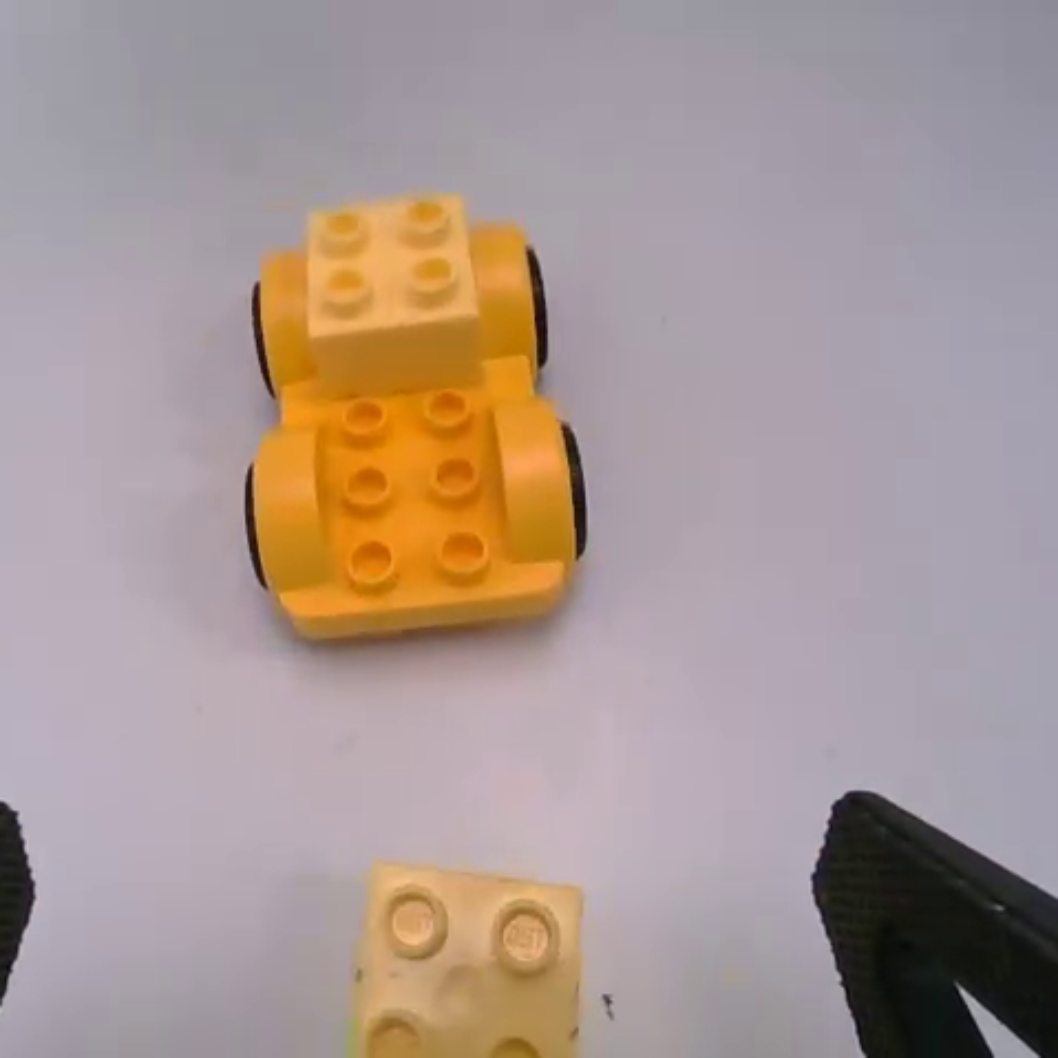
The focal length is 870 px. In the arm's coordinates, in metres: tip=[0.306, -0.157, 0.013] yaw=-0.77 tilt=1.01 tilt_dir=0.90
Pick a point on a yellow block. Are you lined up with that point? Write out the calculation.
Yellow block: pixel (469, 957)
Where the gripper would land if it went straight down: (459, 896)
Offset right in the image: about 0.001 m
Offset up in the image: about -0.007 m
Image right, in the arm's axes = (cos(yaw), sin(yaw)) = (cos(-0.77), sin(-0.77)) = (0.718, -0.696)
Image up, in the arm's axes = (-sin(yaw), cos(yaw)) = (0.696, 0.718)
Move = offset right * image right + offset up * image up = 0.001 * (0.718, -0.696) + (-0.007) * (0.696, 0.718) = (-0.004, -0.006) m
Goal = tip + move = (0.306, -0.157) + (-0.004, -0.006) = (0.302, -0.163) m
Distance to move = sqrt((-0.004)^2 + (-0.006)^2) = 0.007 m
Lined up (within 0.02 m)? 0.007 < 0.02, so yes
